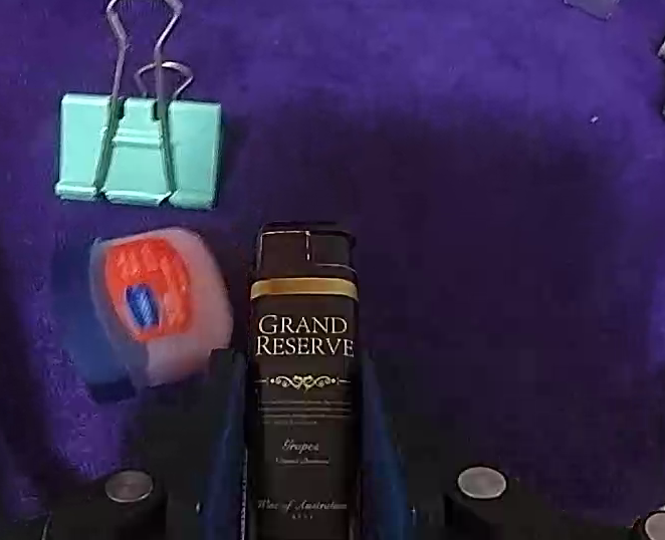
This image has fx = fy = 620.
Input: The surface at column 582, row 506 from the surface at column 445, row 99, distance, in cm? Tell me briefly.
Output: Straight line: 12.7 cm.
Input: Pick the nearer of the surface at column 510, row 438 and the surface at column 442, row 145. Answer in a sentence.
Output: The surface at column 510, row 438 is closest.
Input: What's the distance from my viewpoint to the surface at column 284, row 251, in cm? Tell me briefly.
Output: Estimated at 13.2 cm.
Input: quick check: the surface at column 25, row 333 or the surface at column 208, row 203 closer to cam? Answer in a sentence.
Output: The surface at column 25, row 333 is nearer.
Input: Verify: the surface at column 582, row 506 has smaller depth from the camera than the surface at column 445, row 99.
Output: yep
